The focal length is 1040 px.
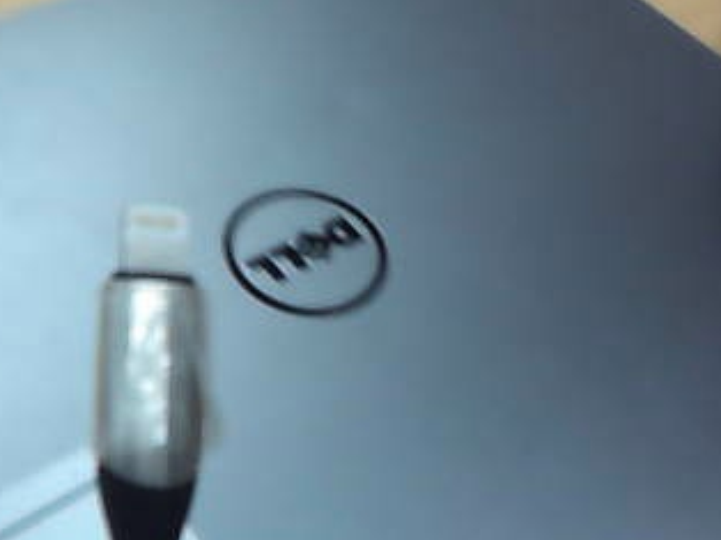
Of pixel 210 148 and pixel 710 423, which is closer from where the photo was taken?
pixel 710 423

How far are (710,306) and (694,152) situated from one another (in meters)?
0.056

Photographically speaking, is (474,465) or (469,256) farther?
(469,256)

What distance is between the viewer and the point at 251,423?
0.216 m

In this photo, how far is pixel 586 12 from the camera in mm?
338

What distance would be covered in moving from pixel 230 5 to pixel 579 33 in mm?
108

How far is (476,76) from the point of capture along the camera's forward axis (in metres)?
0.306

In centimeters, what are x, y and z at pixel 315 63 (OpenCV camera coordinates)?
(-1.3, -5.9, 29.6)

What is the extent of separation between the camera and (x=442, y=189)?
27.3 centimetres

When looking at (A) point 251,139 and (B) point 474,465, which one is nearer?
(B) point 474,465

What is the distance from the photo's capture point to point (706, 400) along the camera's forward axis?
0.247 meters

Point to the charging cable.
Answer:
(150, 389)

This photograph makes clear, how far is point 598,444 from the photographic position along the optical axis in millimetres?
232

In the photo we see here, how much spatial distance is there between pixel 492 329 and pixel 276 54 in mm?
105

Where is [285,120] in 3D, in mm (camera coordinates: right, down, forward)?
(-20, -40, 278)

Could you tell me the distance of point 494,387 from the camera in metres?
0.236

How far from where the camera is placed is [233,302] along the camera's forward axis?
23.5 cm

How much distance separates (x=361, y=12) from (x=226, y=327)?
0.128 metres
